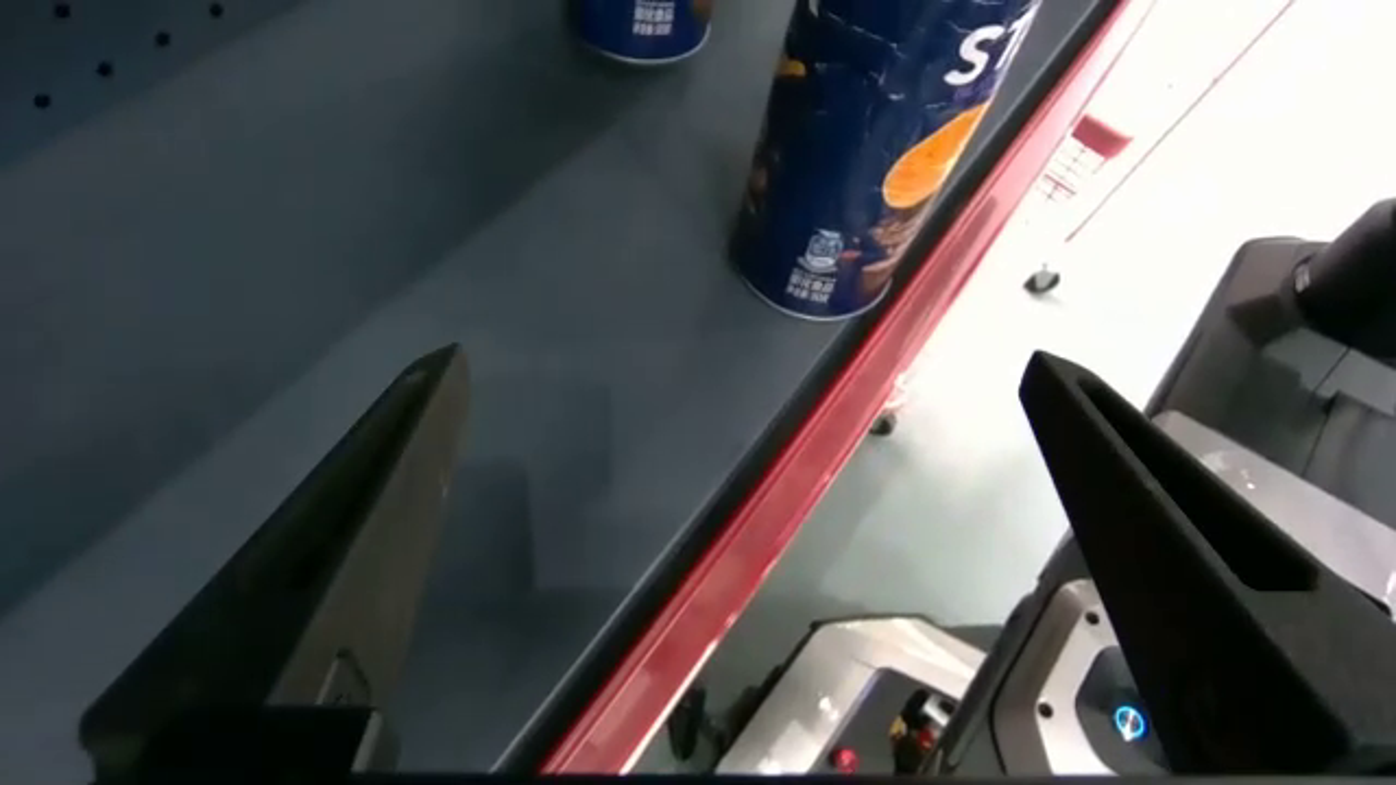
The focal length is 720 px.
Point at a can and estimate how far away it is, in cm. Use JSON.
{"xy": [888, 73], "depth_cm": 19.6}
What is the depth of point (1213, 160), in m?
1.768
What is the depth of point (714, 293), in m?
0.280
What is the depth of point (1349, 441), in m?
0.434
